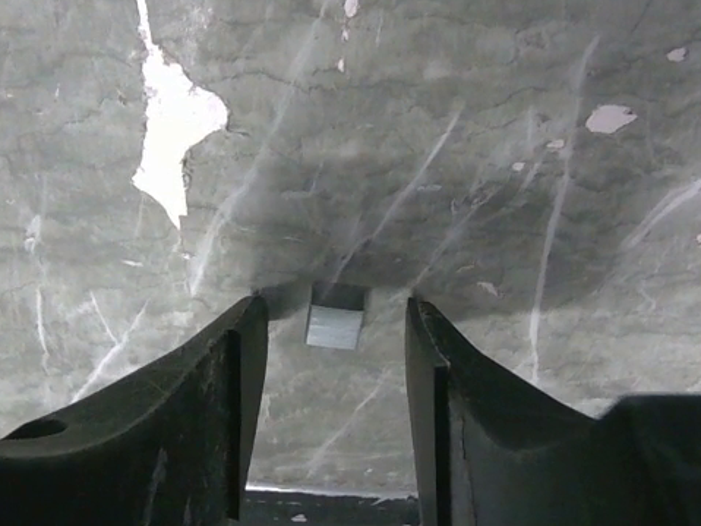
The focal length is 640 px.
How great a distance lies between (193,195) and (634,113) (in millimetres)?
88

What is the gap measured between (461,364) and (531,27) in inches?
2.26

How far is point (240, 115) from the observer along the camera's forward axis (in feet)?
0.39

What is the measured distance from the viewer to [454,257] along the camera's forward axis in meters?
0.14

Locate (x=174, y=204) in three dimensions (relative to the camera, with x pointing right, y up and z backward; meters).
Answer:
(-0.037, 0.012, -0.134)

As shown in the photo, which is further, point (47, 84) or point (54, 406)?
point (54, 406)

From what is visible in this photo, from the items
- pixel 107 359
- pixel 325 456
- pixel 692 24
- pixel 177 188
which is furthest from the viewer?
pixel 325 456

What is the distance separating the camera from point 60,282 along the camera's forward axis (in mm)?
150

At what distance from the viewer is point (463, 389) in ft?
0.29

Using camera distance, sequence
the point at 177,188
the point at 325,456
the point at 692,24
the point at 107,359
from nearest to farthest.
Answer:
the point at 692,24 → the point at 177,188 → the point at 107,359 → the point at 325,456

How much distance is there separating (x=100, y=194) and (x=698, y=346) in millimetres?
145

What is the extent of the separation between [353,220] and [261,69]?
1.48 inches

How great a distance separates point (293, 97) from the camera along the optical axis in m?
0.12

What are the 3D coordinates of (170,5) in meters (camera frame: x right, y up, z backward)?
(-0.030, 0.043, -0.105)

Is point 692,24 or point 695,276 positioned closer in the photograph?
point 692,24

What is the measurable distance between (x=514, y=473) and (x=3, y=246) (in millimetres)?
132

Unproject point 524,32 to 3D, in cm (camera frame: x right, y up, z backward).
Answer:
(3.0, 3.9, -10.6)

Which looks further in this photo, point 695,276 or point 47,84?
point 695,276

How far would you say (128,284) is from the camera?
0.15 metres

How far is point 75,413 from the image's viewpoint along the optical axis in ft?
0.28

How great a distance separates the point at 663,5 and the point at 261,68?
69 mm

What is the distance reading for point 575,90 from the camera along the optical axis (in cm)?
11.3

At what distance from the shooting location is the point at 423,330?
0.396 feet
